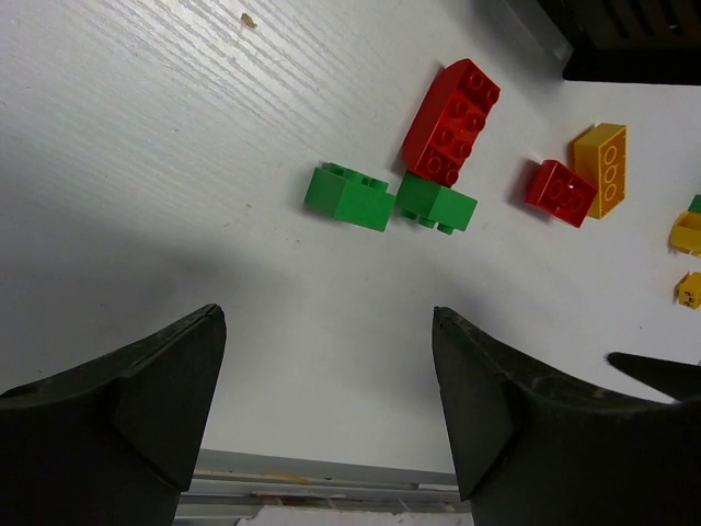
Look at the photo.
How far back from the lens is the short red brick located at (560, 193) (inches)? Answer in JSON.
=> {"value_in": 12}
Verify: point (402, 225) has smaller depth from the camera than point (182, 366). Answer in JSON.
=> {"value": false}
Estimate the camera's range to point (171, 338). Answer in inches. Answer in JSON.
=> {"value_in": 4}
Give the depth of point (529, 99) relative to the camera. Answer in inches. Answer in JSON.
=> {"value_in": 11}
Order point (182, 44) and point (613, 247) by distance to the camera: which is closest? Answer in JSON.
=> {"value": "point (182, 44)"}
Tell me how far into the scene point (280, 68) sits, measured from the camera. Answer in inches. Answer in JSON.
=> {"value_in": 8}
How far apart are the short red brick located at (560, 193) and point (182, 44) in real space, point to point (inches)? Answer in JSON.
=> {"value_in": 10}
